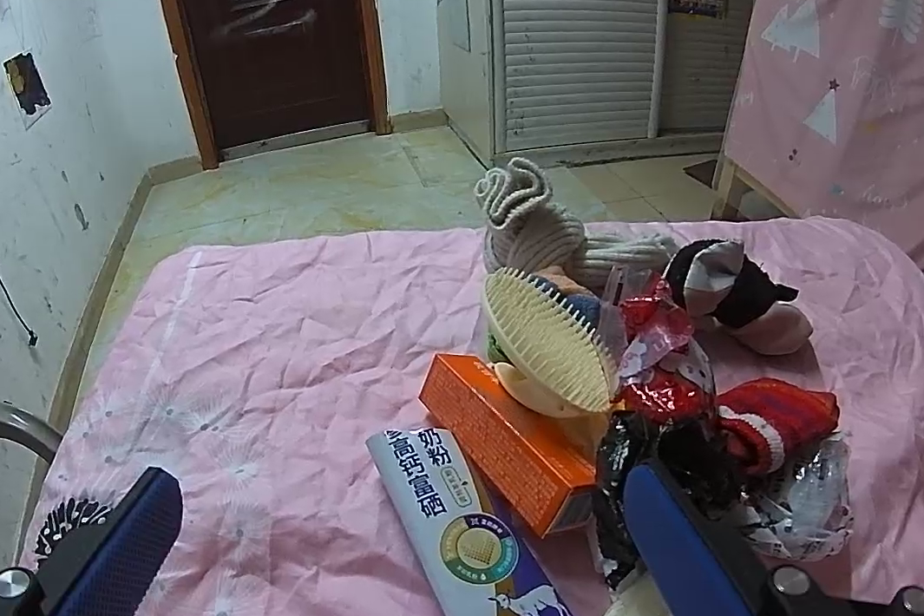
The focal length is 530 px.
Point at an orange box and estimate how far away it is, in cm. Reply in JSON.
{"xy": [527, 456], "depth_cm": 18.0}
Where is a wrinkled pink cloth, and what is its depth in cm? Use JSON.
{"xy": [253, 366], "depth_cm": 26.9}
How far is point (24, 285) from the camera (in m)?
1.142
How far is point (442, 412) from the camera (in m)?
0.224
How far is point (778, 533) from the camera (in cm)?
14.5
